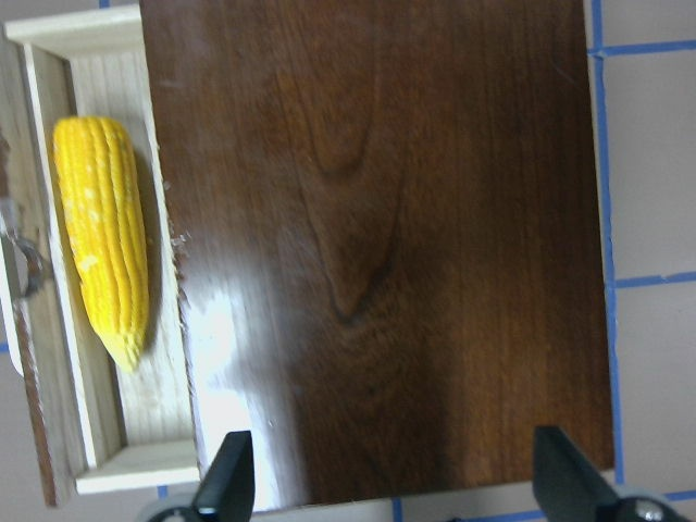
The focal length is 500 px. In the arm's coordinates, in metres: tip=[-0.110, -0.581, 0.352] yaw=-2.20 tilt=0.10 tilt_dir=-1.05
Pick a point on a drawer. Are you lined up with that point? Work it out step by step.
Drawer: pixel (112, 429)
Where the gripper would land: (363, 353)
Gap right in the picture: about -0.187 m
Gap up in the picture: about -0.069 m
Picture right, in the arm's axes = (cos(yaw), sin(yaw)) = (cos(-2.20), sin(-2.20)) = (-0.589, -0.808)
Picture up, in the arm's axes = (-sin(yaw), cos(yaw)) = (0.808, -0.589)
Move = gap right * picture right + gap up * picture up = -0.187 * (-0.589, -0.808) + (-0.069) * (0.808, -0.589) = (0.054, 0.192) m
Target = tip + move = (-0.110, -0.581) + (0.054, 0.192) = (-0.056, -0.389) m
Distance to move = sqrt(0.054^2 + 0.192^2) = 0.199 m
Lined up (within 0.02 m)? 0.199 >= 0.02, so no
